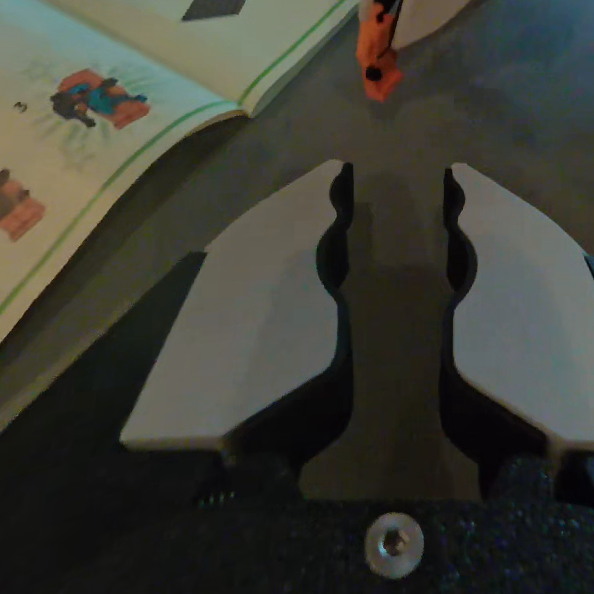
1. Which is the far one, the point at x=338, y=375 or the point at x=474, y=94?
Probably the point at x=474, y=94.
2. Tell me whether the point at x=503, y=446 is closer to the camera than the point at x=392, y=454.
Yes
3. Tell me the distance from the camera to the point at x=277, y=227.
About 10.2 centimeters.
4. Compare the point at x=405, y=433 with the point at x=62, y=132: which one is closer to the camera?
The closer one is the point at x=405, y=433.
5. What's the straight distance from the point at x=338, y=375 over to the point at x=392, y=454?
Straight line: 10.2 centimeters.
